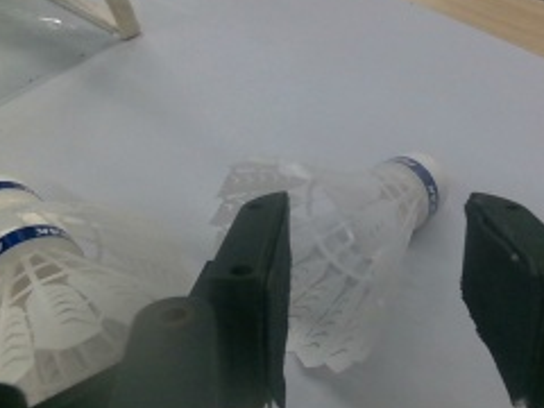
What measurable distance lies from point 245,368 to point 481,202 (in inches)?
2.04

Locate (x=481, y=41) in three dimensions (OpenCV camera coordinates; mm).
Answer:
(111, -86, 249)

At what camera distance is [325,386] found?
0.472ft

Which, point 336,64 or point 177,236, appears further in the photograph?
point 336,64

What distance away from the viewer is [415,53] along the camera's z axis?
243 millimetres

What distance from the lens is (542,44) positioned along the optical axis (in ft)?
0.935

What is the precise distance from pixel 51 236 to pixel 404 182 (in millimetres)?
104

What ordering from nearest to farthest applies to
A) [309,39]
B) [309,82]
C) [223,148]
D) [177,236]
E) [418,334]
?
[418,334], [177,236], [223,148], [309,82], [309,39]

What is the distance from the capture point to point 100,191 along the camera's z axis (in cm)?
19.2

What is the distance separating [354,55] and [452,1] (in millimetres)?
125

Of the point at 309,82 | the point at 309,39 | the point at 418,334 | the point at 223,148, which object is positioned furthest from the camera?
the point at 309,39

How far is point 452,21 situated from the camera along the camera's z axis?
0.261 m

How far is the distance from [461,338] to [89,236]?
4.72 inches

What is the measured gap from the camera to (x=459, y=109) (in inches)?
8.51

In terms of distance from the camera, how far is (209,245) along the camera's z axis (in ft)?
0.574

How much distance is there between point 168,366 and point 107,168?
0.485 feet

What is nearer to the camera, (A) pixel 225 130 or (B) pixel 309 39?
(A) pixel 225 130

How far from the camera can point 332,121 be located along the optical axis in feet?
0.700

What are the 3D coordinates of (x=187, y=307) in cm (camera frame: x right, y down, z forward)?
(-1.2, 1.5, 7.5)

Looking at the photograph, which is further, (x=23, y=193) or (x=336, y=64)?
(x=336, y=64)

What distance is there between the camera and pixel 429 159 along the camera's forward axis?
16.6cm

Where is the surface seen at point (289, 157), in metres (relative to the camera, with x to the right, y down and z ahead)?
(0.007, -0.019, 0.201)

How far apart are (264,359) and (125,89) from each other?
182 mm
